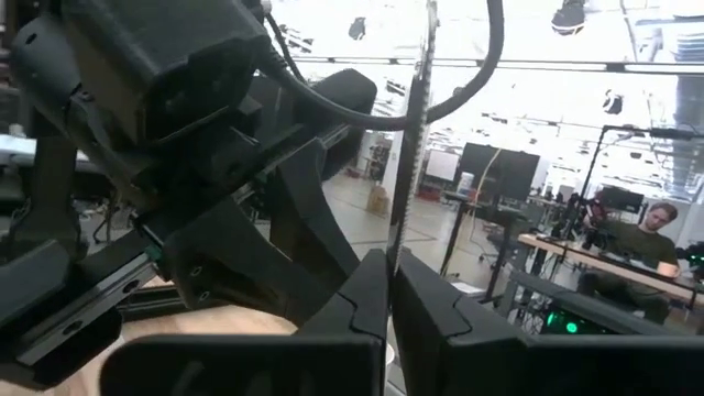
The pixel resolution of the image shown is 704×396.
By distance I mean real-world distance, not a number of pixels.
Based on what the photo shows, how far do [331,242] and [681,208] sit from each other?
3852mm

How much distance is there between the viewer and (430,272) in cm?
8.7

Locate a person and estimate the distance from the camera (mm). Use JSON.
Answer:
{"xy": [649, 237], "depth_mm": 2685}

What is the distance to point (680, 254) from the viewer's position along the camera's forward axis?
2613 mm

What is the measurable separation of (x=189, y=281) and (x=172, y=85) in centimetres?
7.1

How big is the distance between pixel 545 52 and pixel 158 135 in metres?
4.100

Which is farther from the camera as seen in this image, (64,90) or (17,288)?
(64,90)

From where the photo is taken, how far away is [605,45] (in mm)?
3248

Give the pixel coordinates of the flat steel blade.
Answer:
(398, 237)

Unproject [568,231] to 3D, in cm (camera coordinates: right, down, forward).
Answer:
(176.6, 26.0, 293.3)

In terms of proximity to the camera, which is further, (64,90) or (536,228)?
(536,228)

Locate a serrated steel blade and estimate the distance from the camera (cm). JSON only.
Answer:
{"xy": [409, 166], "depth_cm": 9.7}

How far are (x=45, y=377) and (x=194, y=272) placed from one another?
0.186ft

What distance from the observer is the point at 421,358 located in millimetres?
72

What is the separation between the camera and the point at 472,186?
3.335 m

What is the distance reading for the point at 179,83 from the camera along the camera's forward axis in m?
0.117

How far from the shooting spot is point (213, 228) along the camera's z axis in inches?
5.18

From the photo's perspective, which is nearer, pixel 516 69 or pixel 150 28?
pixel 150 28

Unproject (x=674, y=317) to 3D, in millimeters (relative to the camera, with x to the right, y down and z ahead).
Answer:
(2231, 816, 2466)

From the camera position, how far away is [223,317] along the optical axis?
0.654 m
